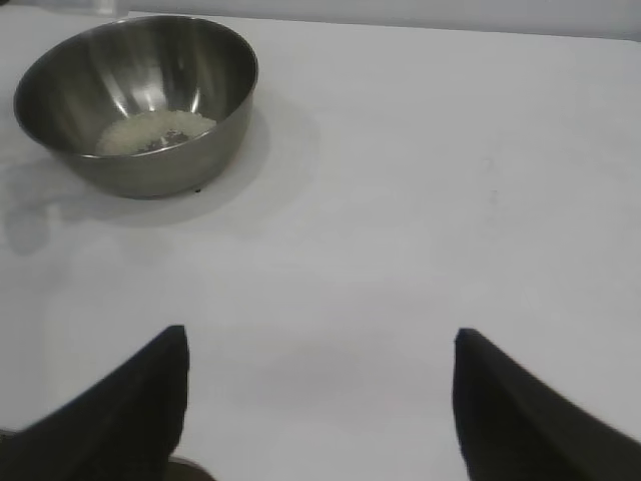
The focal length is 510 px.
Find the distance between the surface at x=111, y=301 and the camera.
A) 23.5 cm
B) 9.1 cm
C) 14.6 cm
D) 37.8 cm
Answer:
D) 37.8 cm
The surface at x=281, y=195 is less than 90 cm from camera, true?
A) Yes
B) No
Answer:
A) Yes
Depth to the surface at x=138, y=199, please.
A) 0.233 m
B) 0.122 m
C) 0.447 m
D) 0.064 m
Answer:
C) 0.447 m
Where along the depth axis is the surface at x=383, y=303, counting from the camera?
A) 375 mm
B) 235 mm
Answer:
A) 375 mm
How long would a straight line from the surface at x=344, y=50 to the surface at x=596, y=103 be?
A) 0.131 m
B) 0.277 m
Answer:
B) 0.277 m
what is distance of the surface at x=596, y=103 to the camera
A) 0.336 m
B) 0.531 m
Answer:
B) 0.531 m
